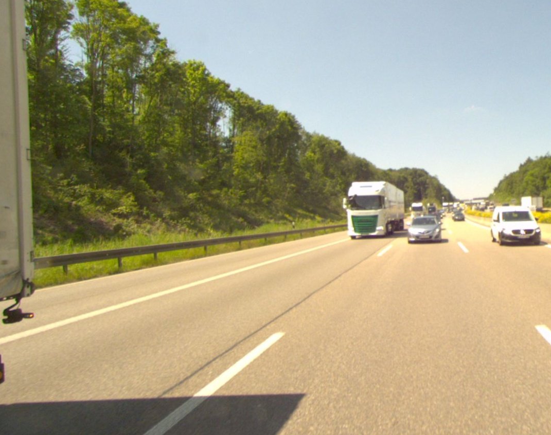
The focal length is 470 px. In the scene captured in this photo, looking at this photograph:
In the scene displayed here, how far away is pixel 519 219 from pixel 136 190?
138ft

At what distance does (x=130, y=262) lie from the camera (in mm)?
19643

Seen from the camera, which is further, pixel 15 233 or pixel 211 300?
pixel 211 300

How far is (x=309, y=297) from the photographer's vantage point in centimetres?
1011

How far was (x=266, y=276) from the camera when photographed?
14.4 metres

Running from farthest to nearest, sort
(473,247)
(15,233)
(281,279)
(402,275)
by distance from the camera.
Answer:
(473,247) → (281,279) → (402,275) → (15,233)

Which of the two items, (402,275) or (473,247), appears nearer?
(402,275)

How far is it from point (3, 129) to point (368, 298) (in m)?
6.61

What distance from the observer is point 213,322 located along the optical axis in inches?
331

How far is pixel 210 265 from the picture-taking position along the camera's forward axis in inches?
757

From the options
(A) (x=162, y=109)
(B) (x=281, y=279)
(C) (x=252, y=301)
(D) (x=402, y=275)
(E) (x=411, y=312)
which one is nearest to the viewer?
(E) (x=411, y=312)

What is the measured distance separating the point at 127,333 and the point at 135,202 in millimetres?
40058

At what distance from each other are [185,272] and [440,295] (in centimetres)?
989

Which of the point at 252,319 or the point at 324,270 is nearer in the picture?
the point at 252,319

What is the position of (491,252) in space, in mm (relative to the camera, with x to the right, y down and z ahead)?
(8465, 1402, 17055)

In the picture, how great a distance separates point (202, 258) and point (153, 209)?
35.0 m

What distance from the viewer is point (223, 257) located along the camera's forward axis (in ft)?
74.7

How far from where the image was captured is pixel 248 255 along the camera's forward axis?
2283cm

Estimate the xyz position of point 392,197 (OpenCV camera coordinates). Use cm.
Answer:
(900, -149, 3514)

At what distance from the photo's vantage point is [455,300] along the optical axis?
830cm

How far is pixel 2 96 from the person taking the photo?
171 inches

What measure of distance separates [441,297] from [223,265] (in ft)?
36.6

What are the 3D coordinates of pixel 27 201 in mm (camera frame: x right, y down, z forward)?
(-1820, -123, 4521)
